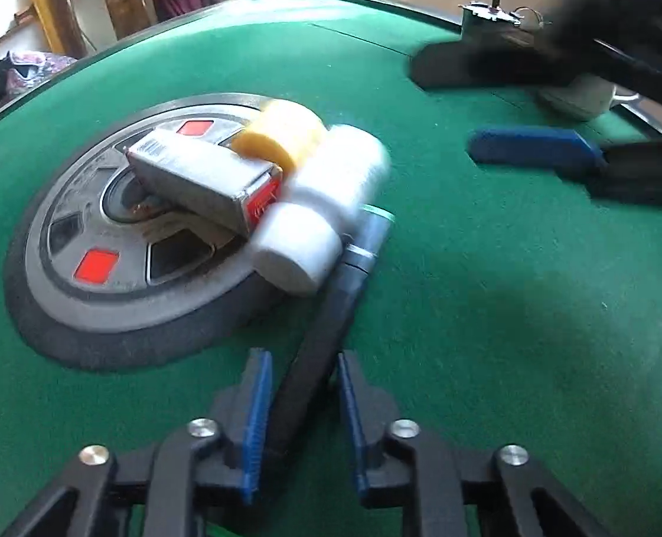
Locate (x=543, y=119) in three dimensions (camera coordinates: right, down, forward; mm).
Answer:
(172, -118, 239)

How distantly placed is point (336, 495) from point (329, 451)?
0.054ft

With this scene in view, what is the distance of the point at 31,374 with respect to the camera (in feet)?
0.411

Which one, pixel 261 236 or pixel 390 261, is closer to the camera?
pixel 261 236

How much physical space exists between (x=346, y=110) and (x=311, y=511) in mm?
236

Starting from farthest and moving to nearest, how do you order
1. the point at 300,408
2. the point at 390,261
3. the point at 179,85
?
the point at 179,85 > the point at 390,261 > the point at 300,408

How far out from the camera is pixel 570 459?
0.104m

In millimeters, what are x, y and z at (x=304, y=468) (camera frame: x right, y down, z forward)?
(-8, 68, 110)

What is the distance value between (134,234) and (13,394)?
109mm

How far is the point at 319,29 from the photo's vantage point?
0.357 metres

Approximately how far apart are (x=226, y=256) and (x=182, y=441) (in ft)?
0.340

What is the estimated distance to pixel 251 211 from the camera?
0.152m

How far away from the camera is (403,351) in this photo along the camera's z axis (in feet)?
0.444

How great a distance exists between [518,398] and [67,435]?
0.601ft

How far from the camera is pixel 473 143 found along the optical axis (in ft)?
0.441

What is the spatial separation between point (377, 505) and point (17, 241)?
0.255 meters

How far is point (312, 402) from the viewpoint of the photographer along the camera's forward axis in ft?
0.371

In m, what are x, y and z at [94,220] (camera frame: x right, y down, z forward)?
(-0.139, -0.028, 0.180)

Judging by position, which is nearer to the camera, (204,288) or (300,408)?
(300,408)

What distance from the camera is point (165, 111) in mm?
253

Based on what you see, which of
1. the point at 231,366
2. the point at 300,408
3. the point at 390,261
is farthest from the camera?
the point at 390,261

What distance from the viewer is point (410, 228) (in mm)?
172

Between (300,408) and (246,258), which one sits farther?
(246,258)
